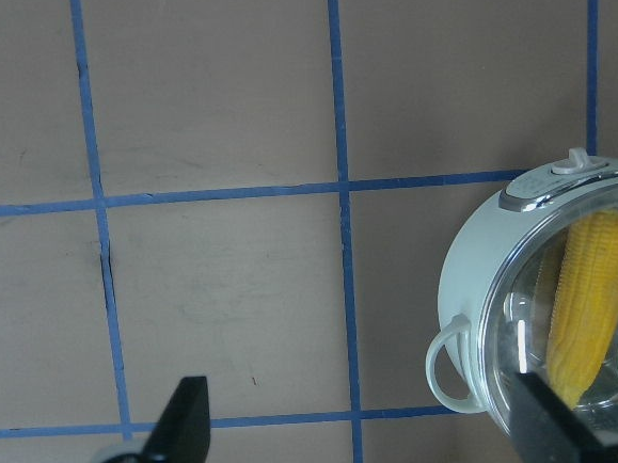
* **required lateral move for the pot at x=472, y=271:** right
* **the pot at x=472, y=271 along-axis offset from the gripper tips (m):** 0.223
